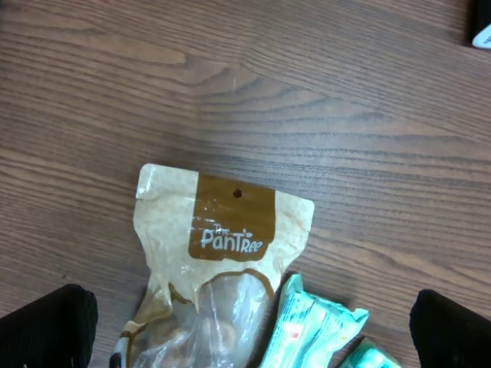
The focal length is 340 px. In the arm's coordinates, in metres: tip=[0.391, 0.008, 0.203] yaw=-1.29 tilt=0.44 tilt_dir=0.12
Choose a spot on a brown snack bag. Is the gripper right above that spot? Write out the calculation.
Brown snack bag: pixel (223, 232)
Spot straight below the gripper: (233, 227)
Gap right in the image ≈ -0.007 m
Gap up in the image ≈ -0.003 m
Image right, in the arm's axes = (cos(yaw), sin(yaw)) = (cos(-1.29), sin(-1.29)) = (0.277, -0.961)
Image up, in the arm's axes = (-sin(yaw), cos(yaw)) = (0.961, 0.277)
Move = gap right × image right + gap up × image up = -0.007 × (0.277, -0.961) + (-0.003) × (0.961, 0.277) = (-0.005, 0.006) m
New position = tip + move = (0.391, 0.008) + (-0.005, 0.006) = (0.386, 0.014) m
Length of the move = √((-0.005)² + 0.006²) = 0.008 m
Lined up (within 0.02 m)? 0.008 < 0.02, so yes
